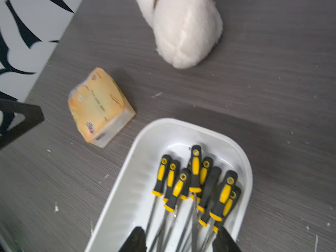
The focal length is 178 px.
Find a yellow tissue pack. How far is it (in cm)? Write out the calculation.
Location: (100, 107)
Endpoints: (77, 128), (119, 89)
Span in the image = sqrt((119 - 77)^2 + (128 - 89)^2) = 57 px
True span ≈ 10.7 cm
Distance from the camera = focal length * true span / span in the image = 178 * 10.7 / 57 = 33.4 cm
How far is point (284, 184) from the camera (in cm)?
22.8
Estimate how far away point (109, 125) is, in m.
0.319
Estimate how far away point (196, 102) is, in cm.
31.1
